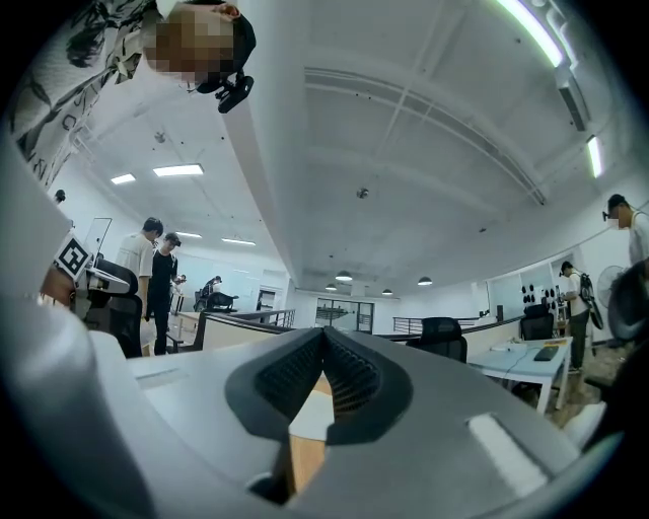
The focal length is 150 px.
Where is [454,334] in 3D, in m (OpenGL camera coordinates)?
(0.897, -0.547, -0.787)

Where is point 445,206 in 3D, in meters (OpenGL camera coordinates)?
(2.866, 1.125, -2.955)

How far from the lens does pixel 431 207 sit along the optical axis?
3.100 metres

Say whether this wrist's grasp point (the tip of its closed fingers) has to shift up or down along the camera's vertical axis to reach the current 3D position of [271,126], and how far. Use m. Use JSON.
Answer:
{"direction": "up", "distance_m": 1.085}

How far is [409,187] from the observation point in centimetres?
272.3

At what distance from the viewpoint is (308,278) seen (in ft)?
22.439

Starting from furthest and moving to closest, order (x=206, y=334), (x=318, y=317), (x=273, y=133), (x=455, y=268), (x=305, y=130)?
(x=318, y=317) → (x=455, y=268) → (x=305, y=130) → (x=273, y=133) → (x=206, y=334)

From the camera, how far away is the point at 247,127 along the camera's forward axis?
0.757 m

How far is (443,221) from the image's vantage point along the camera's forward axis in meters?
3.433

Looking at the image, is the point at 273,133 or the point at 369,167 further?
the point at 369,167

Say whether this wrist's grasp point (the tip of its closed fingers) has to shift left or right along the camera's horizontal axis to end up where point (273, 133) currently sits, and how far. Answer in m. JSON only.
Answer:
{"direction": "left", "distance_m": 0.415}

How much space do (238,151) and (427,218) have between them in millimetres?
4175

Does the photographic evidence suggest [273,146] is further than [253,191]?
No

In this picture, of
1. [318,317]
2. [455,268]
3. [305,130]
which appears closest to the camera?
[305,130]

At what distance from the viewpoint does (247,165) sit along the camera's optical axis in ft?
3.511

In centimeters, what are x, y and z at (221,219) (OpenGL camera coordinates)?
(-352.5, 120.3, -468.3)

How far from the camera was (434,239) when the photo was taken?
4243 millimetres

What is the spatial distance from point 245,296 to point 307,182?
14.202ft

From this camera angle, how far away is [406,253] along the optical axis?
5317mm

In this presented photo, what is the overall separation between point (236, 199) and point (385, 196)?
3782mm

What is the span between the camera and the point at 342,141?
2.100 metres

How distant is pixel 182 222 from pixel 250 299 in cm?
423.6

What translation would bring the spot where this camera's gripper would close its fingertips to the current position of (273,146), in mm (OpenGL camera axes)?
(-433, 1000, -1045)

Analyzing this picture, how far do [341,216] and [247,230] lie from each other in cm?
350.5

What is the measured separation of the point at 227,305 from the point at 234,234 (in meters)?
5.017

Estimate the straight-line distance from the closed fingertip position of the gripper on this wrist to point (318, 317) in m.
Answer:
6.708
